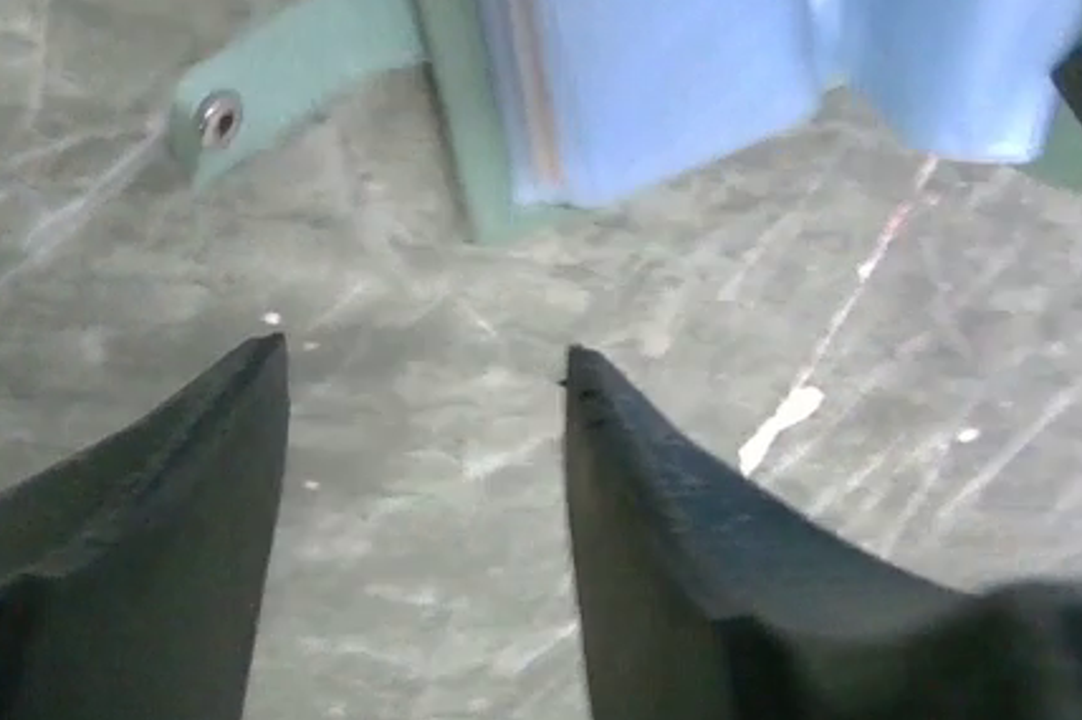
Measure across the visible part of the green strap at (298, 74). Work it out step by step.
Physical size ≈ 1.9 cm
Edge pixels: (267, 19), (319, 112)
Apparent size = √((319 − 267)² + (112 − 19)²) = 107 px
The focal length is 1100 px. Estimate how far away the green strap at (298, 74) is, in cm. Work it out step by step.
Distance = focal length × physical size ÷ apparent size = 1100 × 1.9 ÷ 107 = 19.5 cm
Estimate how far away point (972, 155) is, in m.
0.214
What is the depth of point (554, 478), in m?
0.270
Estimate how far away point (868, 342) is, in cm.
29.8
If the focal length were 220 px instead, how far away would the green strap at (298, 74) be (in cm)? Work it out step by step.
Distance = focal length × physical size ÷ apparent size = 220 × 1.9 ÷ 107 = 3.9 cm
